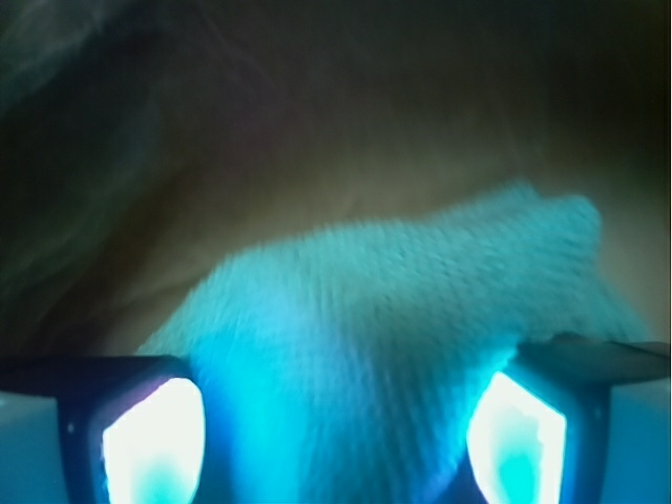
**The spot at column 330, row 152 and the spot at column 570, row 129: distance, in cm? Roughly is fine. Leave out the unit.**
6

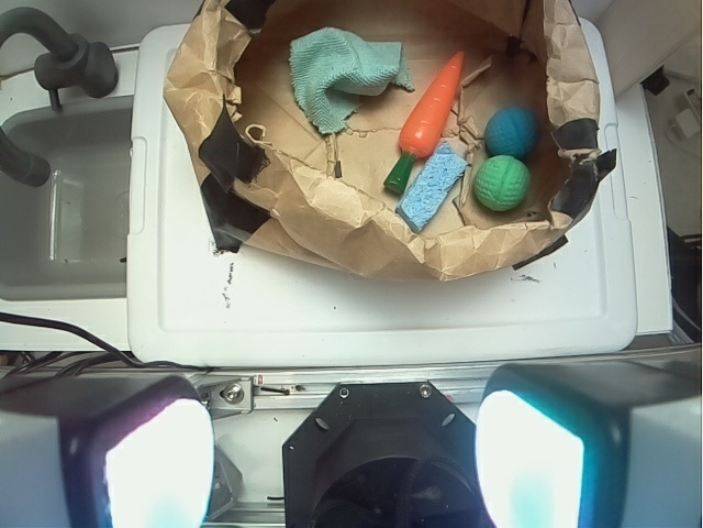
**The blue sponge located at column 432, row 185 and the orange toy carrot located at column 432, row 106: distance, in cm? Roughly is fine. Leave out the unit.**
6

